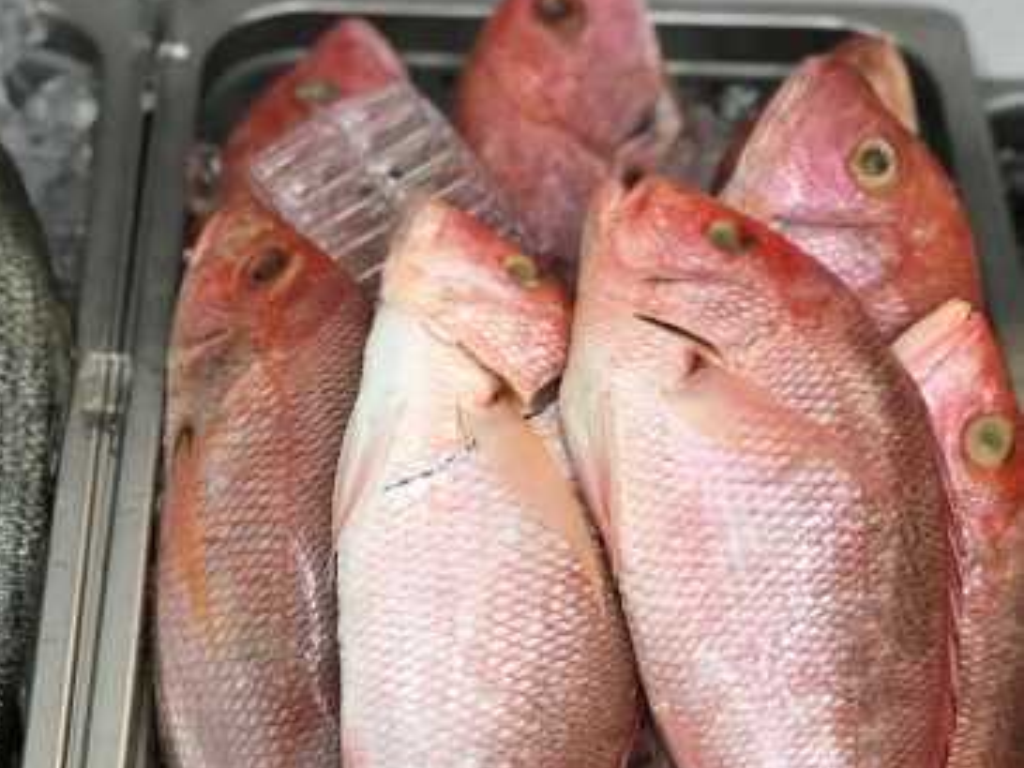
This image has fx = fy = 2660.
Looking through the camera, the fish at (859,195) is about 1.141m away.
